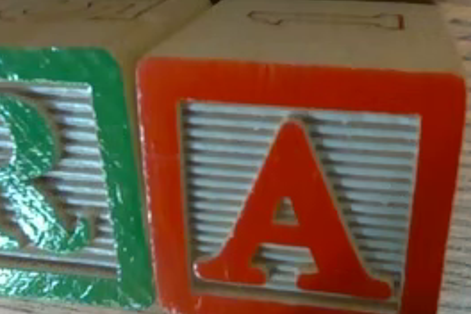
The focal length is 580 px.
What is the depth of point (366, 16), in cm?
6.9
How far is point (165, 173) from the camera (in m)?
0.058
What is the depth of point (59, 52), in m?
0.056
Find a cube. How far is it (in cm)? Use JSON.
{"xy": [304, 90], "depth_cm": 5.3}
